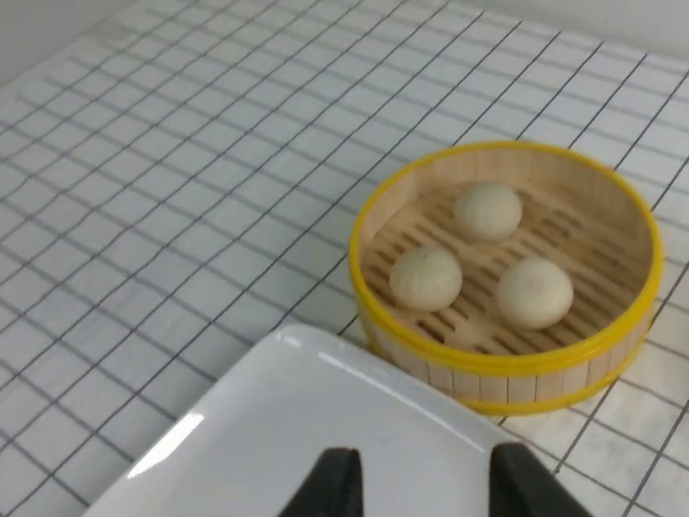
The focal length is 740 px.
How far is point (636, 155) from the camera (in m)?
0.645
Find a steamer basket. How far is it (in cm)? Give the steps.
Position in the image: (511, 372)
Opposite edges: (351, 278), (659, 278)
Apparent span = 659 - 351 = 308 px
Actual span ≈ 20.4 cm
Depth = focal length × actual span / apparent span = 740 × 20.4 / 308 = 49.0 cm
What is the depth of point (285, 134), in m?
0.732
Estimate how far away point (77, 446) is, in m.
0.539
